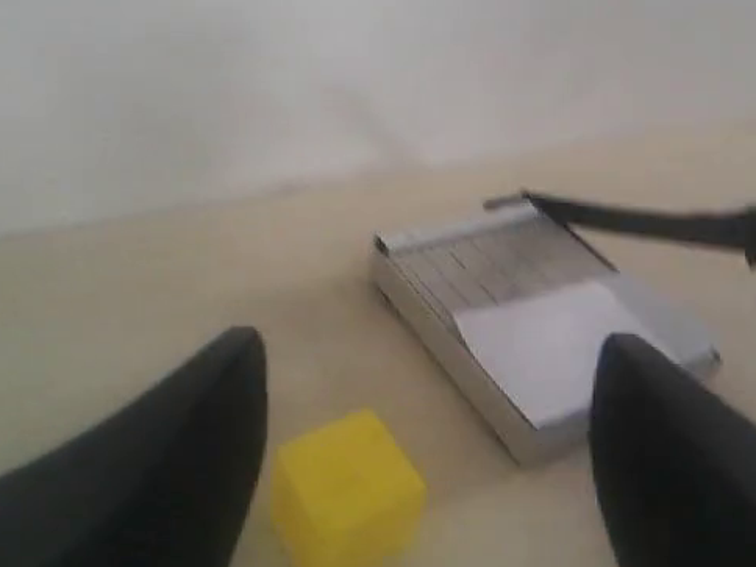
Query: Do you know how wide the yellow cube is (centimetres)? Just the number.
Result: 8.4
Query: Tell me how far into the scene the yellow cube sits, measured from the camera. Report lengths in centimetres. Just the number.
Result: 40.4
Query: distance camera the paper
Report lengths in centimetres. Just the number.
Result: 54.9
